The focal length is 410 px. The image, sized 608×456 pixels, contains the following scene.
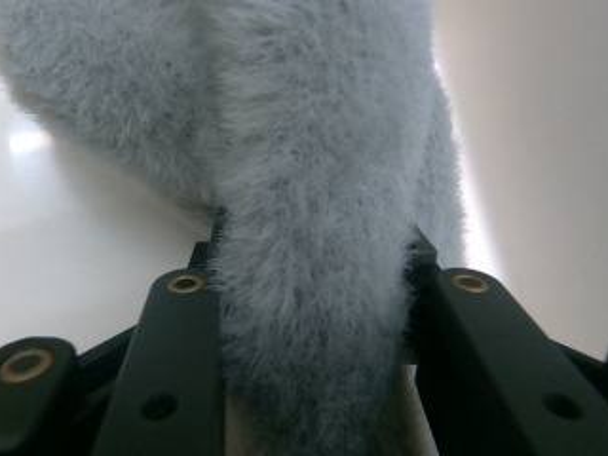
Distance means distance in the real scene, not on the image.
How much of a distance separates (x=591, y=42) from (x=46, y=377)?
0.284 metres

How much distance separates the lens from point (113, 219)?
14.3cm

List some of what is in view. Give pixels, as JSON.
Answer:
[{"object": "grey mitten", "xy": [320, 228]}]

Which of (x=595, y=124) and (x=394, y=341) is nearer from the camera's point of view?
(x=394, y=341)

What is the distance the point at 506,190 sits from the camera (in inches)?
7.54

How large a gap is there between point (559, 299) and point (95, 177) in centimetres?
20.2

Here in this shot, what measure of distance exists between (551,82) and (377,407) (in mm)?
205

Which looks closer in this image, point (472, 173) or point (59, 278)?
point (59, 278)

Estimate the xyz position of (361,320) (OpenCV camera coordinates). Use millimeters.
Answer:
(10, 17, 76)

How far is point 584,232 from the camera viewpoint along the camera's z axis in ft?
0.675

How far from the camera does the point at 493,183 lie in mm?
189

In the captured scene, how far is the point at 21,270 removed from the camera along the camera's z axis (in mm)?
130

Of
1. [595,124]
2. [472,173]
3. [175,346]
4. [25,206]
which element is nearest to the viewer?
[175,346]

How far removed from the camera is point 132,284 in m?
0.143

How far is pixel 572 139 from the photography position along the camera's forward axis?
21.3 cm

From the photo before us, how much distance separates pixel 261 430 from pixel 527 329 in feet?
0.158

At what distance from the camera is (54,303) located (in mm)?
133

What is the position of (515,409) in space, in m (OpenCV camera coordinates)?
(0.025, 0.022, 0.051)
